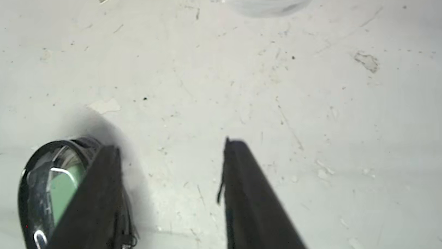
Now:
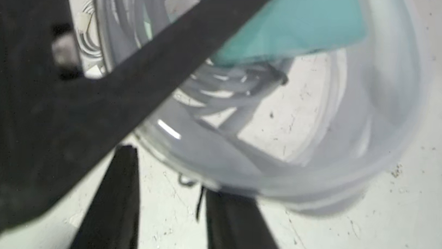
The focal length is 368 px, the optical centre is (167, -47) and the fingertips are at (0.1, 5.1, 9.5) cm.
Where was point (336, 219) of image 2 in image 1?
[318, 104]
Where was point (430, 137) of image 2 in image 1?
[407, 41]
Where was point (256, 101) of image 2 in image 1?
out of view
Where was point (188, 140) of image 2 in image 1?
out of view
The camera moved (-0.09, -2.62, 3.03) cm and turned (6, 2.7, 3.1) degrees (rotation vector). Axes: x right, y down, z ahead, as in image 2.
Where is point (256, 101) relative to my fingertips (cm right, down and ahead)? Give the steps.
Match in image 1: out of view, so can't triangulate
Estimated depth ≈ 10.8 cm
Right of the camera ≈ 2.6 cm
Down from the camera ≈ 4.1 cm
From the fingertips = (right, down, depth) - fingertips = (2.6, 4.1, 10.8) - (0.1, 5.1, 9.5) = (2.5, -1.0, 1.3) cm
Between the fingers? no
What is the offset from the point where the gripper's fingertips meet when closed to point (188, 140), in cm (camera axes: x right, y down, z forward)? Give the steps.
Match in image 1: out of view, so can't triangulate
Estimated depth ≈ 9.0 cm
Right of the camera ≈ 0.5 cm
Down from the camera ≈ 4.3 cm
From the fingertips = (right, down, depth) - fingertips = (0.5, 4.3, 9.0) - (0.1, 5.1, 9.5) = (0.4, -0.8, -0.5) cm
Between the fingers? yes
